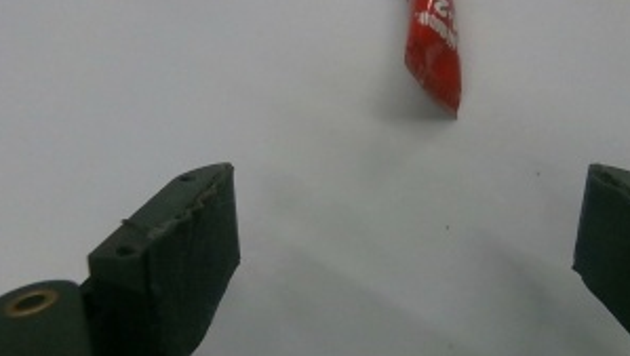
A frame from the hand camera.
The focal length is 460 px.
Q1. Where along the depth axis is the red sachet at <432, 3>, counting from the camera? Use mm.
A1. 128 millimetres.

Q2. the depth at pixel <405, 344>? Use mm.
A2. 110 millimetres.

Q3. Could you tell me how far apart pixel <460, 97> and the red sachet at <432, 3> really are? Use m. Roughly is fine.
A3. 0.03 metres.

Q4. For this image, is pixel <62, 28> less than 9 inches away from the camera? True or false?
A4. True.

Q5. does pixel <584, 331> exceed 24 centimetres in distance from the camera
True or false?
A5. False.

